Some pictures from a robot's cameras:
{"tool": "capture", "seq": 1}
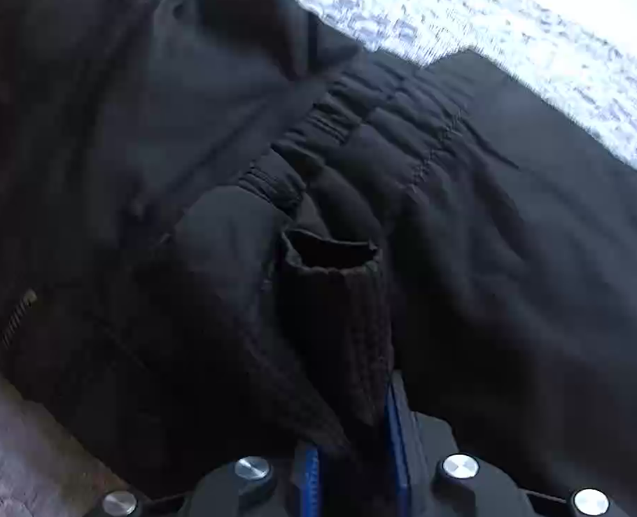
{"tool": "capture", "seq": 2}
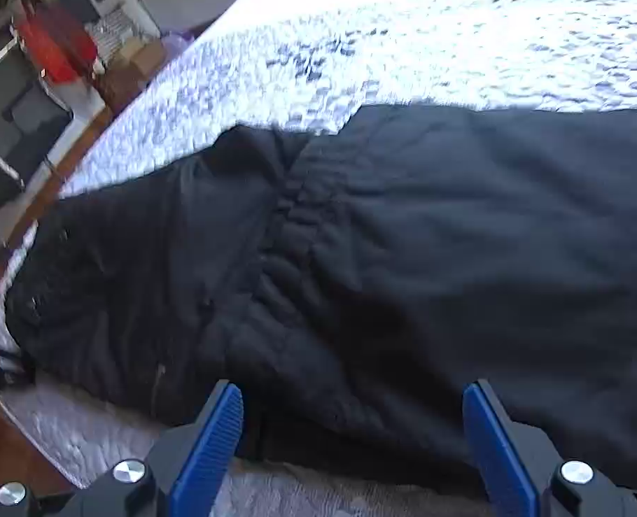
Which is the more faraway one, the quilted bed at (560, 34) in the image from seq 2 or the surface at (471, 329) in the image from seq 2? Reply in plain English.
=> When the quilted bed at (560, 34) in the image from seq 2 and the surface at (471, 329) in the image from seq 2 are compared by camera distance, the farther is the quilted bed at (560, 34) in the image from seq 2.
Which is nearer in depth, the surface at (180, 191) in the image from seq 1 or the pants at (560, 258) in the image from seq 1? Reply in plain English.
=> Comparing the surface at (180, 191) in the image from seq 1 and the pants at (560, 258) in the image from seq 1, the smaller distance from the camera belongs to the pants at (560, 258) in the image from seq 1.
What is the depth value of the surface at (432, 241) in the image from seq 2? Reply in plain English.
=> Relative to the camera, the surface at (432, 241) in the image from seq 2 sits at a depth of 20.8 cm.
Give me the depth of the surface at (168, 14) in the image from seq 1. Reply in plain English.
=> The camera depth at the surface at (168, 14) in the image from seq 1 is 20.8 cm.
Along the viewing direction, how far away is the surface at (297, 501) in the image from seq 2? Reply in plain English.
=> Along the camera's viewing axis, the surface at (297, 501) in the image from seq 2 is 21.6 cm out.
